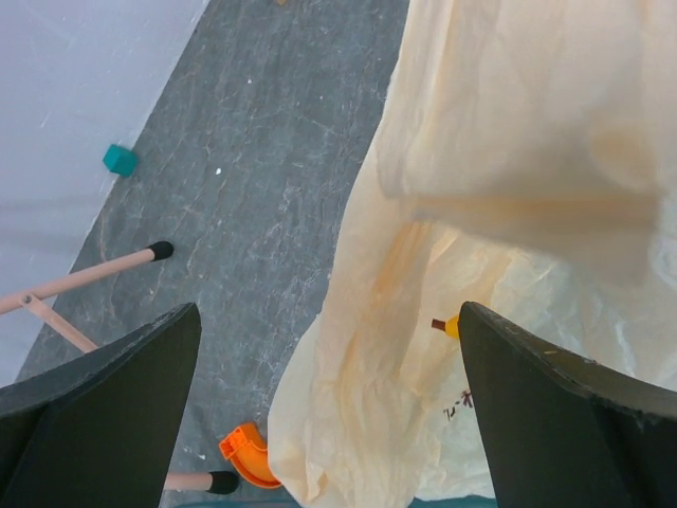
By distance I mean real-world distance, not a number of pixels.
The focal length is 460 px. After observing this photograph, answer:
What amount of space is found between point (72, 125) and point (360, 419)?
0.48 m

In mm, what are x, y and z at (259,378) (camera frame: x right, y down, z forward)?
(-73, 115, 421)

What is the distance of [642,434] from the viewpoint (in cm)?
6.1

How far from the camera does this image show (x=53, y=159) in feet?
1.67

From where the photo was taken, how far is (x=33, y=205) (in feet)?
1.72

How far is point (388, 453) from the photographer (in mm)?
198

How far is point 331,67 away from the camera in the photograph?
16.59 inches

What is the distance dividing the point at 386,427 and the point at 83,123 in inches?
19.30

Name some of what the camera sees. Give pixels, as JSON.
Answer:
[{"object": "bag", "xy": [514, 191]}]

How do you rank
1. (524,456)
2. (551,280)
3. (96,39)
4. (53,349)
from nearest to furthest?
(524,456) → (551,280) → (96,39) → (53,349)

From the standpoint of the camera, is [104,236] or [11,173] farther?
[104,236]

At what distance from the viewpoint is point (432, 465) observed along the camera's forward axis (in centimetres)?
21.8

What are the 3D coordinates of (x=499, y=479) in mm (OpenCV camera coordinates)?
(40, 56, 113)

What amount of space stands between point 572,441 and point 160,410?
0.300 ft

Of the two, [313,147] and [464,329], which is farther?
[313,147]

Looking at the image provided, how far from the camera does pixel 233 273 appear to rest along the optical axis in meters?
0.45

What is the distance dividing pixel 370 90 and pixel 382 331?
10.71 inches

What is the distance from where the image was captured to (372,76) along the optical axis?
398 millimetres
